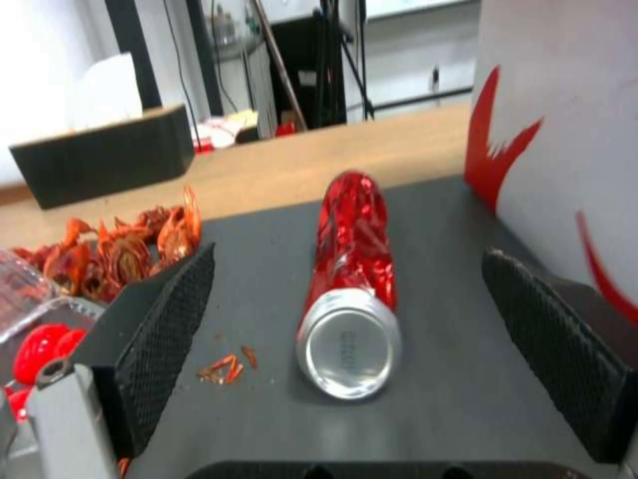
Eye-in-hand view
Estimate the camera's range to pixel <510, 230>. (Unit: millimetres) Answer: Close to 271 mm.
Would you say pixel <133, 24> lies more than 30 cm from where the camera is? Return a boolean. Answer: true
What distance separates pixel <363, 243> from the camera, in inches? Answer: It's roughly 8 in from the lens.
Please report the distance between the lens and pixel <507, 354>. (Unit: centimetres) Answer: Its depth is about 19 cm.
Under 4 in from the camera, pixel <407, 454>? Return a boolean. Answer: false
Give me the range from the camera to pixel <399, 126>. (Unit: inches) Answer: Approximately 21 in.
